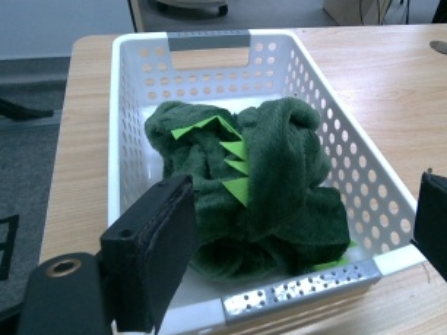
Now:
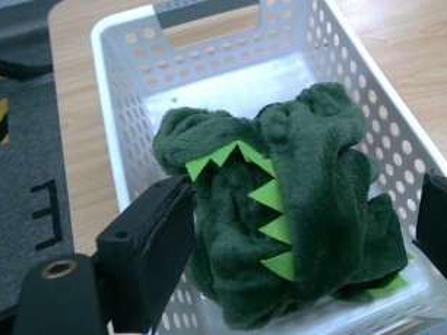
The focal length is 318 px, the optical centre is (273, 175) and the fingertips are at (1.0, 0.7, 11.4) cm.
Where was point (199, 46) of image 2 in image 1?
[197, 71]
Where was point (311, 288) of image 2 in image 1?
[260, 211]
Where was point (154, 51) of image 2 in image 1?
[159, 68]
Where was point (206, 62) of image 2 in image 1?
[200, 86]
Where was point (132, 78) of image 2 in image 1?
[136, 86]
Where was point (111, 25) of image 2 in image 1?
[130, 39]
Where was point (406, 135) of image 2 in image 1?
[361, 148]
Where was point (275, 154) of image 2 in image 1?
[245, 132]
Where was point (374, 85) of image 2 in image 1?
[332, 104]
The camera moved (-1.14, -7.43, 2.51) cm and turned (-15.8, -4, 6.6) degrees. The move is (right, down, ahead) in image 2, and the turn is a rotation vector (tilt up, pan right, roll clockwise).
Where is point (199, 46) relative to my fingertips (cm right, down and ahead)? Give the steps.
In image 1: (197, 71)
Lens distortion: small
Without the rotation = (197, 71) rotated by (15.8, 4, -6.6) degrees = (193, -26)
Parallax in y = -26 - 46 = -72 px
Pixels from centre = -26 - 175 = -201 px
Depth = (focal length × move down - pixels from centre × move ahead) / parallax = (318 × (-7.43) - (-201) × 2.51) / (-72) = (-2362.74 - (-504.51)) / (-72) = -1858.23 / (-72) = 25.8 cm
Right of the camera = (x - centre x) × depth / focal length = (199 - 273) × 25.8 / 318 = -6.0 cm
Down from the camera = (y - centre y) × depth / focal length = (46 - 175) × 25.8 / 318 = -10.5 cm
From the fingertips = (right, down, depth) - fingertips = (-6.0, -10.5, 25.8) - (1.0, 0.7, 11.4) = (-7.0, -11.2, 14.4) cm
Would closing now pinch that exact spot? no
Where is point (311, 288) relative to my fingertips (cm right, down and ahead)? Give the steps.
In image 1: (260, 211)
Lens distortion: small
Without the rotation = (260, 211) rotated by (15.8, 4, -6.6) degrees = (281, 123)
Parallax in y = 123 - 288 = -165 px
Pixels from centre = 123 - 175 = -52 px
Depth = (focal length × move down - pixels from centre × move ahead) / parallax = (318 × (-7.43) - (-52) × 2.51) / (-165) = (-2362.74 - (-130.52)) / (-165) = -2232.22 / (-165) = 13.5 cm
Right of the camera = (x - centre x) × depth / focal length = (311 - 273) × 13.5 / 318 = 1.6 cm
Down from the camera = (y - centre y) × depth / focal length = (288 - 175) × 13.5 / 318 = 4.8 cm
From the fingertips = (right, down, depth) - fingertips = (1.6, 4.8, 13.5) - (1.0, 0.7, 11.4) = (0.6, 4.1, 2.1) cm
Would closing now pinch that exact spot? no
